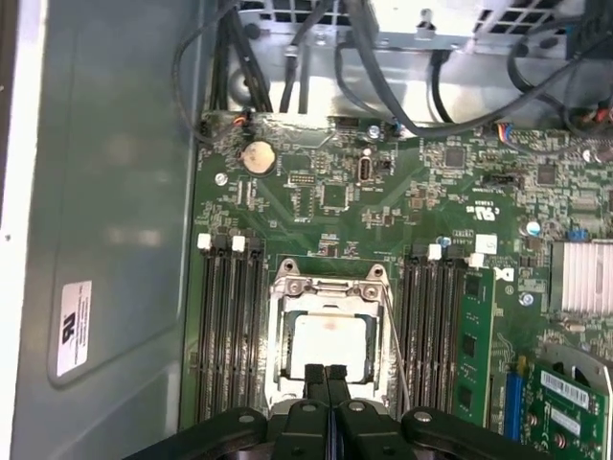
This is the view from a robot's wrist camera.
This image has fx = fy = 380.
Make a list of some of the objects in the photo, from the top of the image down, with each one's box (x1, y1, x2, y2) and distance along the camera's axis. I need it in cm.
- black cable: [345, 0, 610, 138]; 17.0 cm
- black cable: [280, 0, 334, 113]; 25.7 cm
- black cable: [171, 0, 240, 146]; 22.9 cm
- black cable: [228, 10, 273, 112]; 25.0 cm
- black cable: [507, 17, 580, 120]; 22.6 cm
- black cable: [214, 17, 230, 110]; 25.6 cm
- black cable: [209, 36, 220, 110]; 25.5 cm
- black cable: [334, 42, 395, 123]; 25.5 cm
- black cable: [430, 50, 454, 124]; 24.4 cm
- black cable: [562, 67, 613, 140]; 22.9 cm
- green circuit motherboard: [180, 114, 613, 433]; 23.6 cm
- black cable: [502, 140, 585, 156]; 23.5 cm
- silver metal heatsink: [551, 242, 613, 314]; 22.4 cm
- green expansion card: [523, 344, 613, 460]; 18.4 cm

